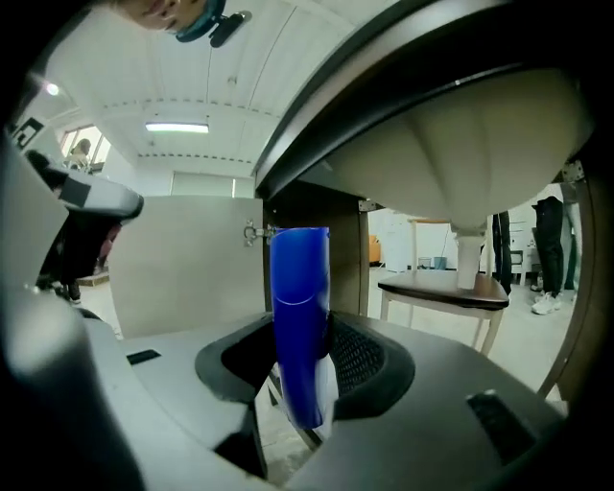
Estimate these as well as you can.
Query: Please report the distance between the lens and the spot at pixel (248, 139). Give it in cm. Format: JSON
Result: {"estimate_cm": 263.6}
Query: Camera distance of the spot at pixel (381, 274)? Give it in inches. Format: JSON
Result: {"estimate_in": 84.5}
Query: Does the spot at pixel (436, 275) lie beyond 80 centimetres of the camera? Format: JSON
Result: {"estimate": false}
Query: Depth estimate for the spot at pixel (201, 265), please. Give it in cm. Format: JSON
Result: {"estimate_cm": 25.4}
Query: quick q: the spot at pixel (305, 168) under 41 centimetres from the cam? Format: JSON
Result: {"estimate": true}
